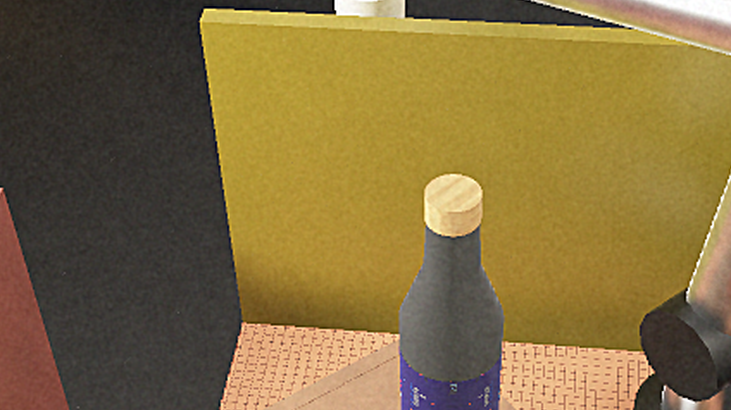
camera to the bottle at (x=450, y=350) distance pls
Answer in a sentence.
It's roughly 72.5 centimetres from the lens.

Which one is deeper in the image, the spot at pixel (x=438, y=217) or the spot at pixel (x=712, y=402)? Answer in a sentence.
The spot at pixel (x=712, y=402), it's more distant.

the depth at the spot at pixel (x=730, y=371)? Answer in a sentence.
The camera is 105.7 centimetres from the spot at pixel (x=730, y=371).

